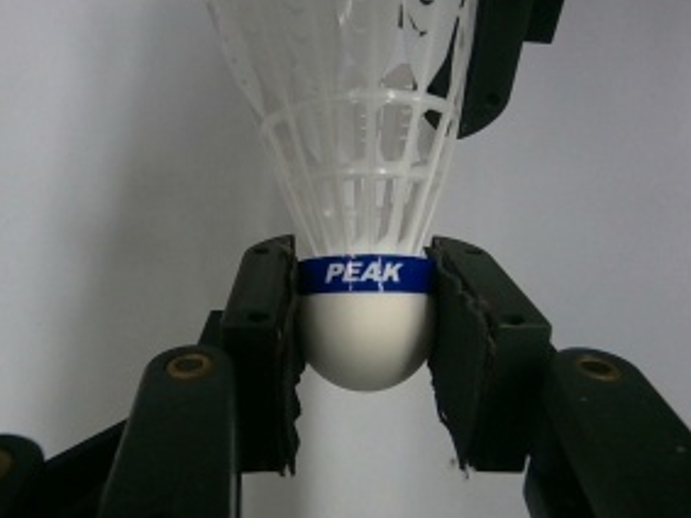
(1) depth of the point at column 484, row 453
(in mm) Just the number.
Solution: 80
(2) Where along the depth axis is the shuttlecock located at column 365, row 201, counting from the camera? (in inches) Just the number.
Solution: 3.0
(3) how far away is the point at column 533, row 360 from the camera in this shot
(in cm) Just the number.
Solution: 7.4
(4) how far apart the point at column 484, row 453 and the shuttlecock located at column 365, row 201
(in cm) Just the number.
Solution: 4.1
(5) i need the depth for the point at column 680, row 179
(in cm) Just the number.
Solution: 21.3
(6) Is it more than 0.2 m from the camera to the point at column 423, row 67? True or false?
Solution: False
